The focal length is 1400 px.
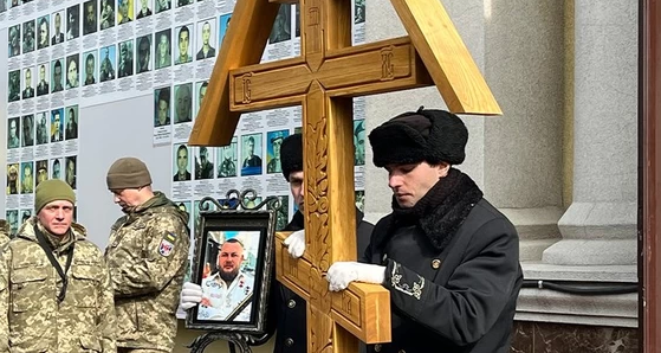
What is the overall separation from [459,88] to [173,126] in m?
5.60

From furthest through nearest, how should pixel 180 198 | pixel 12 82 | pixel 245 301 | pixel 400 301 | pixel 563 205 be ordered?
pixel 12 82 → pixel 180 198 → pixel 563 205 → pixel 245 301 → pixel 400 301

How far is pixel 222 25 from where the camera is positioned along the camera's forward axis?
8.17 metres

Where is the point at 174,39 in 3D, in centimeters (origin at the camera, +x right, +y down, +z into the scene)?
(-97, -84, 867)

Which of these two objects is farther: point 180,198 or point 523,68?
point 180,198

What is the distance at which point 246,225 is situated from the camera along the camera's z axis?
232 inches

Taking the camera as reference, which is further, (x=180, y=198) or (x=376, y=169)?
(x=180, y=198)

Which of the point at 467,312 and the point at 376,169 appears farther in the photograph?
the point at 376,169

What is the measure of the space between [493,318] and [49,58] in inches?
290

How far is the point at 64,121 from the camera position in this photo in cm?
1014

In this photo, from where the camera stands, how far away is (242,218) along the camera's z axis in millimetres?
5915

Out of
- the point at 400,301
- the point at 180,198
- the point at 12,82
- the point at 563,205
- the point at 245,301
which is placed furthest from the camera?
the point at 12,82

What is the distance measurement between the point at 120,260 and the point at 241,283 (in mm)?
1839

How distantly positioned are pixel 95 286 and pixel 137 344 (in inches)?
17.5

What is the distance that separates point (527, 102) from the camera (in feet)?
21.1

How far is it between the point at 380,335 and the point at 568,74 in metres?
3.29

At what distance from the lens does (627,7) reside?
5746mm

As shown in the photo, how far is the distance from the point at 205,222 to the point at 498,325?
2.49 m

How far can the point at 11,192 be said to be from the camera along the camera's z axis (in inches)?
434

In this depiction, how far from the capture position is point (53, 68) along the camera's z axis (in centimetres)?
1037

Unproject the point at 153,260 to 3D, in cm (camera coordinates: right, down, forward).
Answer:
(-91, 43, 723)

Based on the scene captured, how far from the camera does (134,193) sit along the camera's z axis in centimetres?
748

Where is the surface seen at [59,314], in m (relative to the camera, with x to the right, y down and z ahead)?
(-1.35, 0.69, 7.00)
